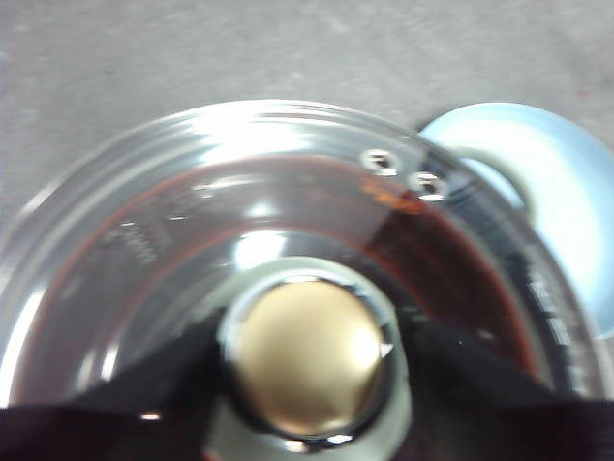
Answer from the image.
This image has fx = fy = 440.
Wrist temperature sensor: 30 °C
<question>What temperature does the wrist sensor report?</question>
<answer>The wrist sensor reports 30 °C.</answer>
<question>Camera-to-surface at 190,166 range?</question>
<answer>203 mm</answer>
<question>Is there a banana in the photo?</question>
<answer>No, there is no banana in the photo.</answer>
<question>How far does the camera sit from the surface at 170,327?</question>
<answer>230 mm</answer>
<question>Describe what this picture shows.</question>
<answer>A close view from above of a clear glass lid with a shiny metal rim and a gold-topped knob, with a light blue round object partly behind it on a grey surface.</answer>
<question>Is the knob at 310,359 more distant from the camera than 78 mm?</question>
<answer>yes</answer>
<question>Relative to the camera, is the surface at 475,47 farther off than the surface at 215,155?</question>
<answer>yes</answer>
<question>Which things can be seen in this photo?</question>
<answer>A glass lid with a gold-topped knob, a light blue round object, a grey surface and dark blurry shapes along the bottom edge.</answer>
